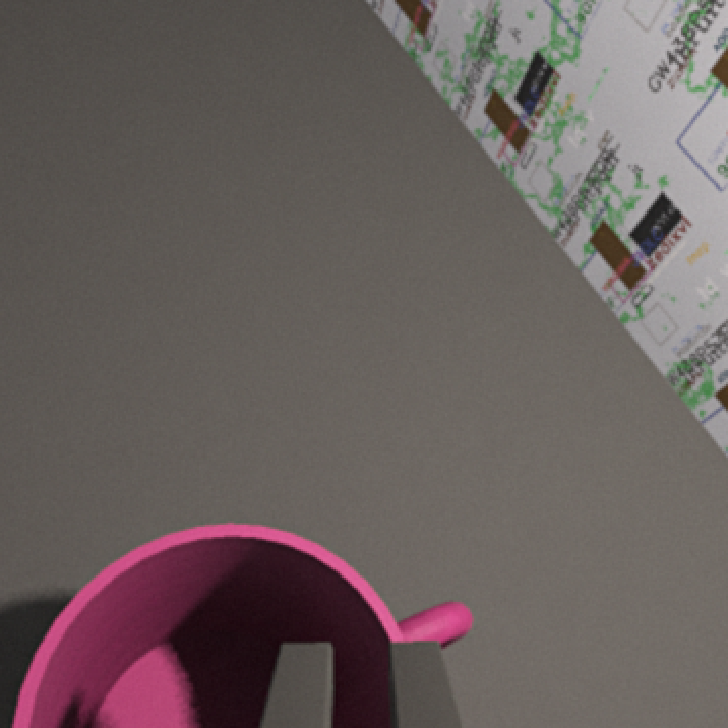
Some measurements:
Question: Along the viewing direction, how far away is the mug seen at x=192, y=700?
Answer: ~24.3 cm.

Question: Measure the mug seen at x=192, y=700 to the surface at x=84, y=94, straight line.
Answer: ~31.6 cm.

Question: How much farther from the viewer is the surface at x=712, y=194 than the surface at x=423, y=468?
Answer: ~27.7 cm.

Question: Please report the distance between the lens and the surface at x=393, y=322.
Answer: ~35.9 cm.

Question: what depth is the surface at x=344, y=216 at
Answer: ~39.0 cm.

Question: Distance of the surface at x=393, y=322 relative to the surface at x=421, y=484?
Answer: ~8.8 cm.

